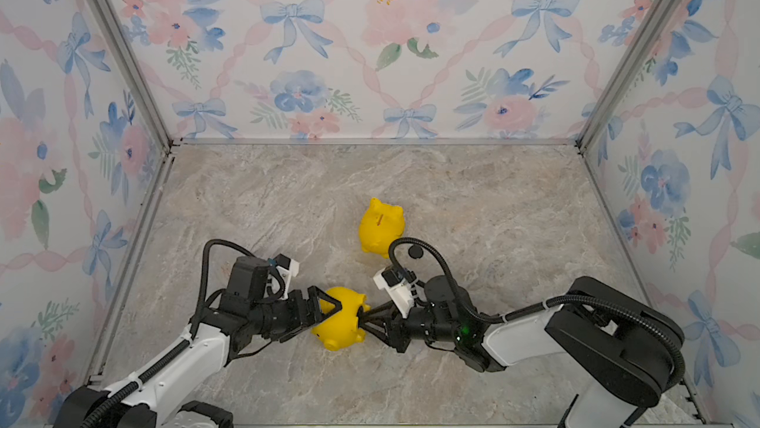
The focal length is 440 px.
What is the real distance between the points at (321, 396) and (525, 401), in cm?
37.9
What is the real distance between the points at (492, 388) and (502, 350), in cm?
22.7
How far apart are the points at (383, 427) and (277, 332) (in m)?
0.260
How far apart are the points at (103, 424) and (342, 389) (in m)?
0.463
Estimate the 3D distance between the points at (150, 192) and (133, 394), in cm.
81.5
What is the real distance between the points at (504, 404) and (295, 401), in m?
0.387
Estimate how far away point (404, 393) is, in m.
0.824
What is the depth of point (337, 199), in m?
1.110
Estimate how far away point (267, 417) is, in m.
0.800
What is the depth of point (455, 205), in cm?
110.2
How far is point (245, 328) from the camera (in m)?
0.657
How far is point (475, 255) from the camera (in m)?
1.012
